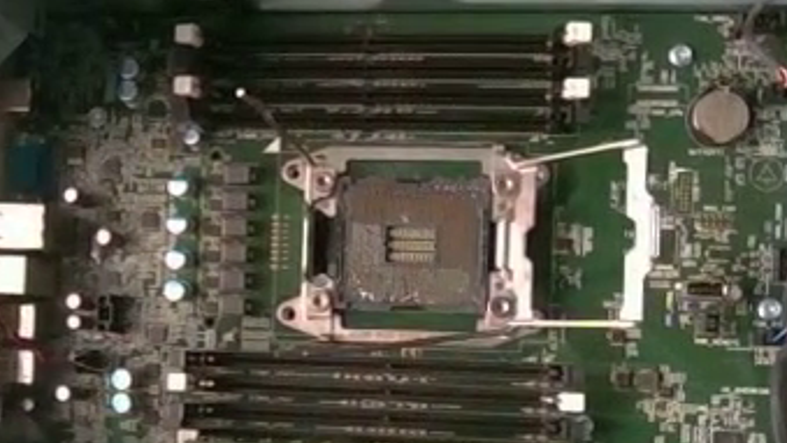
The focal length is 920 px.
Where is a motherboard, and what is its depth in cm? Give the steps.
Pixel: (421, 300)
Edge pixels: (59, 397), (767, 397)
Apparent span = 767 - 59 = 708 px
True span ≈ 27.3 cm
Distance from the camera = focal length · true span / apparent span = 920 · 27.3 / 708 = 35.5 cm
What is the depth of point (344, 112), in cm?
36.1
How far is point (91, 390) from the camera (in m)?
0.375
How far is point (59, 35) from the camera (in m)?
0.373
